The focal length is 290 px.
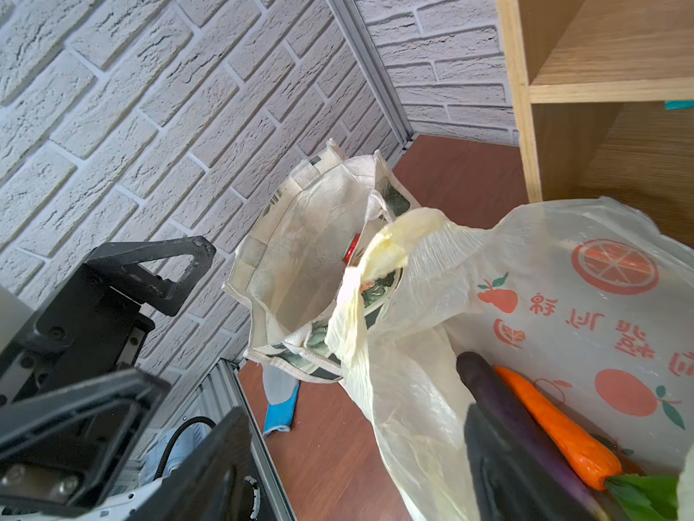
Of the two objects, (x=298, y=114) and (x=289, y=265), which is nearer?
(x=289, y=265)

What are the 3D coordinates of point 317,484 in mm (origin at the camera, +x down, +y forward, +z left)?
(321, 459, 45)

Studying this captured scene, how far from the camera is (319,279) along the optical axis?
1.755ft

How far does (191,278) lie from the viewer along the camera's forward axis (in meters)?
0.21

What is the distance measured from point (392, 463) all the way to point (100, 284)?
0.24 m

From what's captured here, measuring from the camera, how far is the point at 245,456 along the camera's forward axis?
0.287 feet

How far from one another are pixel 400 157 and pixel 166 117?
523 mm

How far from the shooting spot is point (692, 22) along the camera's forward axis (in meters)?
0.13

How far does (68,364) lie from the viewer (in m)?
0.17

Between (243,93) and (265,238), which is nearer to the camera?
(265,238)

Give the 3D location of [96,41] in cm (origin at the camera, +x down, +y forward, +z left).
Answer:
(-29.3, 42.3, 35.7)

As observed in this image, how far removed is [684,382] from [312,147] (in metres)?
0.66

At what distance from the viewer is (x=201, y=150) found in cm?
54.8

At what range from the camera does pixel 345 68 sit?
0.65 metres

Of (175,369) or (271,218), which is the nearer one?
(271,218)

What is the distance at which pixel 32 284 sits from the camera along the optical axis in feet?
1.59

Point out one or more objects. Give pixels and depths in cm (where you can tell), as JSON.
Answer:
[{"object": "carrot", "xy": [556, 433], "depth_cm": 29.0}, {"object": "aubergine", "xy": [497, 387]}, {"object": "green leaf", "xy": [649, 492], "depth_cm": 25.2}]

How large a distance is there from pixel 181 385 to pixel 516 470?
80.3cm
